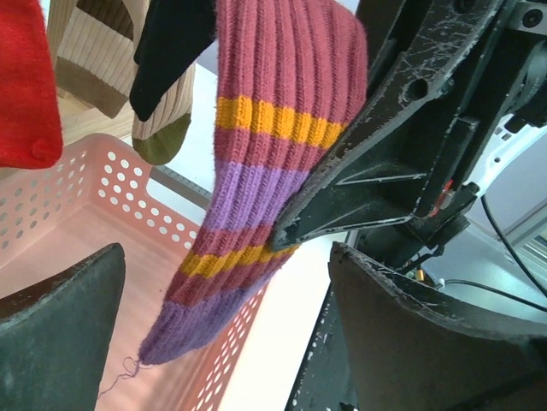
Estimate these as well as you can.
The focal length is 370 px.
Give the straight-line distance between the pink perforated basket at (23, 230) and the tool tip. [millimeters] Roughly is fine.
238mm

